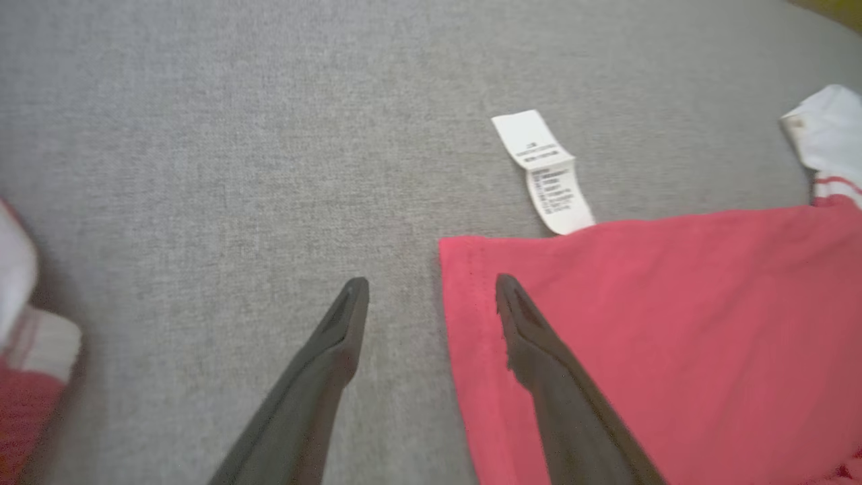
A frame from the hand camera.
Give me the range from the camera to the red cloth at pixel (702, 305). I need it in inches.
approx. 6.0in

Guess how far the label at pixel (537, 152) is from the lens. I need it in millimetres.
approx. 153mm

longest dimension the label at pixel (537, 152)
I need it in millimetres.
approx. 62mm

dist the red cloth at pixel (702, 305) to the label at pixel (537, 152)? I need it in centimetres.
approx. 10.7cm

